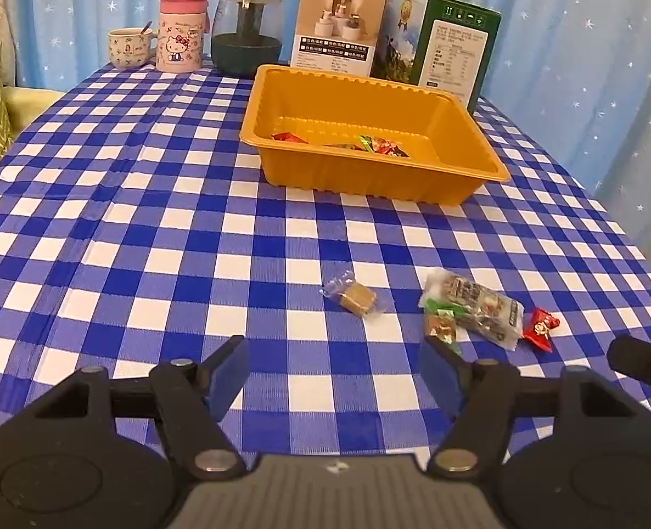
**Question:** Please compute the straight-line distance between the spot at (26, 353) and the spot at (364, 335). Report lengths in m. No need to be exact. Just the number.
**Answer:** 0.24

**Question:** Let me know the depth of the spot at (560, 187). Report lengths in m. No need to be exact. Just the number.
**Answer:** 0.53

**Question:** What distance separates the spot at (237, 238) from the spot at (447, 451) in m? No need to be exact. Just the number.
**Answer:** 0.30

**Question:** Along the viewing direction, how far away is the spot at (237, 238) in m? No need to be exact. Just the number.
**Answer:** 0.34

**Question:** Is the spot at (364, 335) farther from the camera than the spot at (447, 451), or is it the other way around?
**Answer:** spot at (364, 335)

**Question:** what is distance of the spot at (307, 509) to the camera
Report lengths in m. No need to be exact. Just the number.
**Answer:** 0.05

**Question:** Need depth of the spot at (26, 353) from the camera. Report lengths in m. No need to be exact. Just the number.
**Answer:** 0.22

**Question:** please estimate depth for the spot at (496, 422)
Report lengths in m. No need to be exact. Just the number.
**Answer:** 0.07

